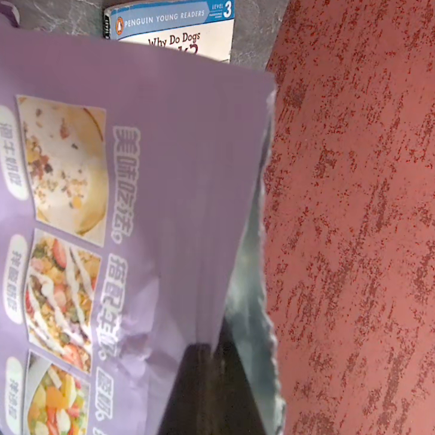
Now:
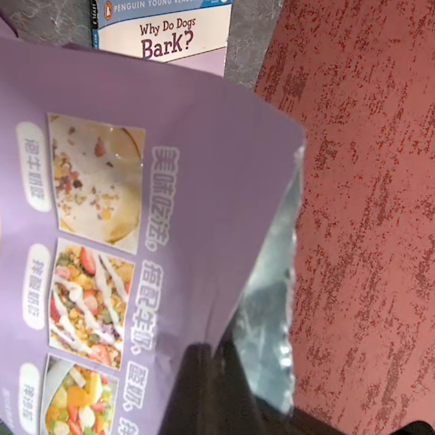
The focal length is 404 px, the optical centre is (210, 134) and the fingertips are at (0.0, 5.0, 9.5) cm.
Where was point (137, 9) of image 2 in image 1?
[146, 25]
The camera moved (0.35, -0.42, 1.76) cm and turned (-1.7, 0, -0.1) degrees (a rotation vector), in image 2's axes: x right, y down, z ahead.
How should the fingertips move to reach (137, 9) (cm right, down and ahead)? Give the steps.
In image 1: (146, 25)
Lens distortion: small
Without the rotation = (146, 25) rotated by (1.7, 0, 0.1) degrees = (146, 12)
Disparity in x = 146 − 137 = 9 px, too small to triangulate
Depth ≈ 31.6 cm
Right of the camera ≈ -5.7 cm
Down from the camera ≈ -9.2 cm
Offset = (right, down, depth) − fingertips = (-5.7, -9.2, 31.6) − (0.0, 5.0, 9.5) = (-5.7, -14.2, 22.1) cm
If I closed now, would that point be between the fingertips? no
